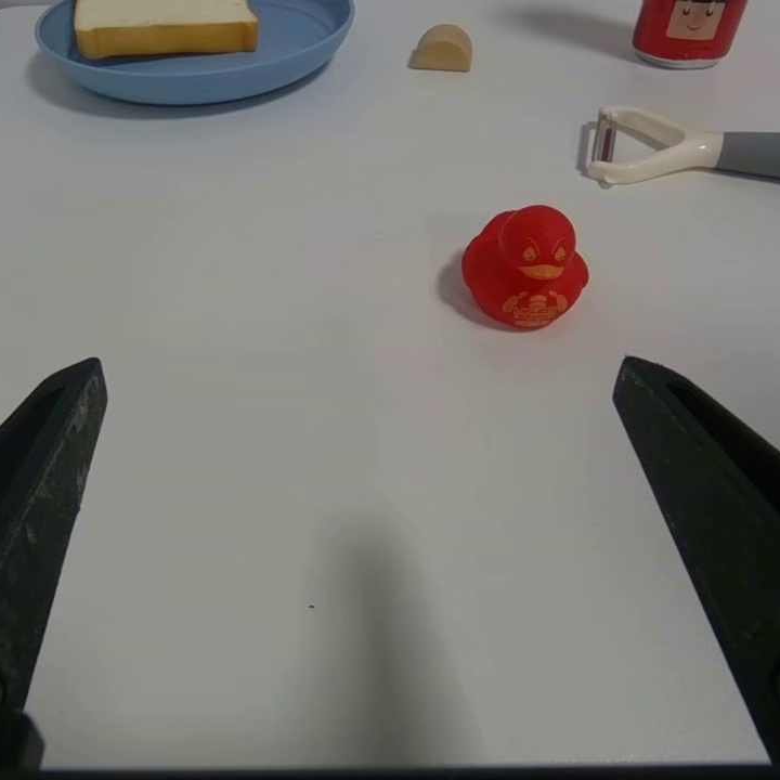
<question>I'm trying to tell which is farther from the camera, the bread at <202, 36> or the blue plate at <202, 82>.</question>
<answer>bread</answer>
<question>Tell me how wide the red duck at <524, 269> is. Use cm.</question>
<answer>4.0</answer>
